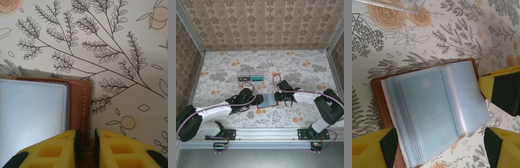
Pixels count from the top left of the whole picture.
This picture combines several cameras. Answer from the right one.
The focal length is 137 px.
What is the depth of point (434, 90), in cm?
15.6
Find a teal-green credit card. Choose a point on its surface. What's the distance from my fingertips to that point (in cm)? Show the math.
Where the fingertips would meet: at (440, 134), depth ≈ 9.4 cm
Teal-green credit card: at (425, 105), depth ≈ 14.6 cm
Ahead = object depth - fingertip depth = 14.6 - 9.4 = 5.2 cm
Right of the fingertips ≈ -1.6 cm
Down from the fingertips ≈ -1.2 cm
Total distance = √(ahead² + right² + down²) = √(5.2² + (-1.6)² + (-1.2)²) = 5.6 cm
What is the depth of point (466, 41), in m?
0.219
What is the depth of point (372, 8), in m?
0.141
